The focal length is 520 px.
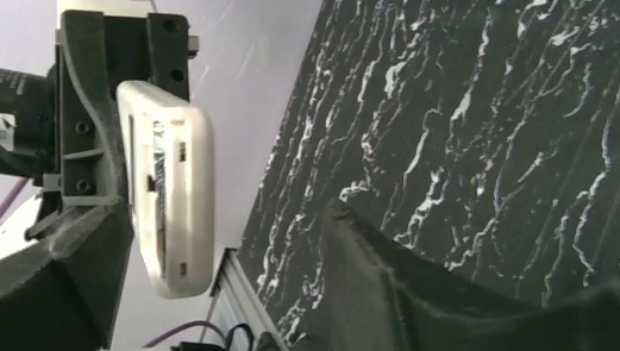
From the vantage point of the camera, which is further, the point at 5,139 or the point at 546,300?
the point at 546,300

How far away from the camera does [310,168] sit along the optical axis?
2.333ft

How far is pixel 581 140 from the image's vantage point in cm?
37.7

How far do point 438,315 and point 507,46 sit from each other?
16.91 inches

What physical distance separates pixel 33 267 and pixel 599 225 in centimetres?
35.4

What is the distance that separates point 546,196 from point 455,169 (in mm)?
96

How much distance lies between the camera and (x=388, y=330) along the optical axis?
0.095 meters

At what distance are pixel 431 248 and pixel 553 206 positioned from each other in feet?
0.403

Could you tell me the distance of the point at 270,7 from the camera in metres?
0.787

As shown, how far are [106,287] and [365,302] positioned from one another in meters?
0.067

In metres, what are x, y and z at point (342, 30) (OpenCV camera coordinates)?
(0.043, -0.203, 0.722)

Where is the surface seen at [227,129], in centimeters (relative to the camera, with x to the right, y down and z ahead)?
(-13.4, -7.5, 82.3)

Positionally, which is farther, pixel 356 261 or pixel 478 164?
pixel 478 164

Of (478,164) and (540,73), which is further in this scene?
(478,164)

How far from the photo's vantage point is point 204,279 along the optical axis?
0.139 metres

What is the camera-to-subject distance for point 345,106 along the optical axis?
66.7 cm

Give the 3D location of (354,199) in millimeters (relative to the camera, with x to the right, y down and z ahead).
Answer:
(48, 26, 602)

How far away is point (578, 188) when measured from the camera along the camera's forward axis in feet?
1.217

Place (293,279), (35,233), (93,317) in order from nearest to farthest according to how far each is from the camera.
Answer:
(93,317) < (35,233) < (293,279)

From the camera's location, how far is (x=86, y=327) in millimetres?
113

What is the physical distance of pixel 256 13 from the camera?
2.563 ft

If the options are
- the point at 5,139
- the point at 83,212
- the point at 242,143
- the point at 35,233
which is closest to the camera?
the point at 83,212
